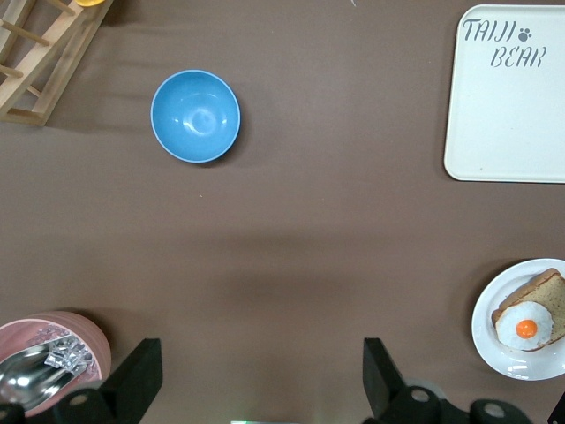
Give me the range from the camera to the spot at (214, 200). Roughly 580 millimetres from the viewpoint.
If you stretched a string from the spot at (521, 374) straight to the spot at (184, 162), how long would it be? Roughly 685 millimetres in a straight line.
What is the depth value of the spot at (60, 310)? Around 619 millimetres.
